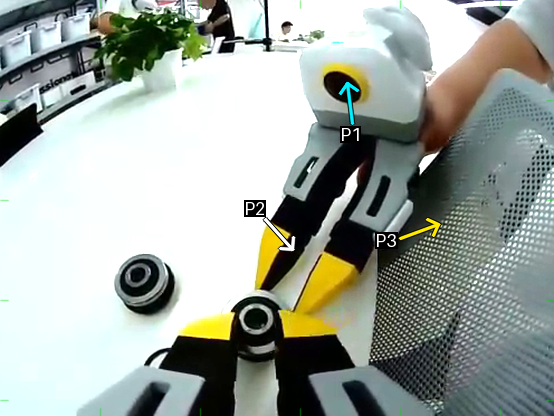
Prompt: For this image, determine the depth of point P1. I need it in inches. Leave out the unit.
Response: 4.4

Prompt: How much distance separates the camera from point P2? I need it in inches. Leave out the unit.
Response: 6.2

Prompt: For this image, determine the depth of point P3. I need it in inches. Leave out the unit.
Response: 6.1

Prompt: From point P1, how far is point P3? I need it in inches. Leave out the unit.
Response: 5.0

